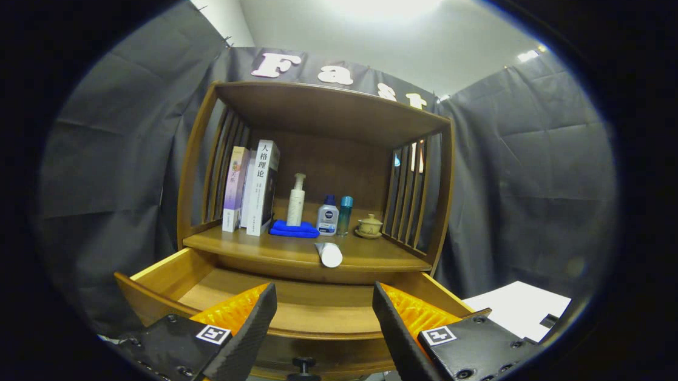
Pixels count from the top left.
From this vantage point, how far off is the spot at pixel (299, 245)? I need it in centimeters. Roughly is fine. 43 cm.
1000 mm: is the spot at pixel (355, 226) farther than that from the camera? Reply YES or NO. NO.
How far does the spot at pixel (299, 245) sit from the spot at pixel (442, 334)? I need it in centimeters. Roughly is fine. 41 cm.
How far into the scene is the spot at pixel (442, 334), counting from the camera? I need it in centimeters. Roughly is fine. 6 cm.
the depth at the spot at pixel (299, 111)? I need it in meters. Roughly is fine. 0.49 m.
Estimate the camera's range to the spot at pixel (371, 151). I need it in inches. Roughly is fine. 29 in.
